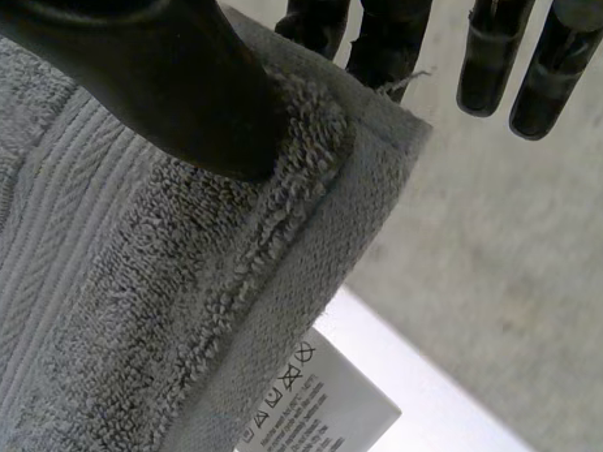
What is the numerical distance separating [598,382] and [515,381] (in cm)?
9.7

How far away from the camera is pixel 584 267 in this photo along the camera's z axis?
1.962ft

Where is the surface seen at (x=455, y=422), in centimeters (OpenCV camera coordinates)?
(18.3, 23.4, 59.1)

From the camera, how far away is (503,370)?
646 millimetres

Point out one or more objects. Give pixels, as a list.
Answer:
- white care label [310, 429]

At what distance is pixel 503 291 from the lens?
0.645m

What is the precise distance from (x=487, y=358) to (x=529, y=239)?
166 mm

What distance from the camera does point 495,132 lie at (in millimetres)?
648

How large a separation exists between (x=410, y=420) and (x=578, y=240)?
0.972 ft

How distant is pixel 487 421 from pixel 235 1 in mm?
731

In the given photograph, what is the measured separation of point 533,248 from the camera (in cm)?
62.7

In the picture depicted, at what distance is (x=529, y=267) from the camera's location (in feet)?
2.065

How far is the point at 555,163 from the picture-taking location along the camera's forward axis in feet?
2.012

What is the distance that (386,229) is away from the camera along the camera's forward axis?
2.377ft

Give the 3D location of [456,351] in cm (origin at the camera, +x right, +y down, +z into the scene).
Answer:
(20.9, 16.9, 67.6)
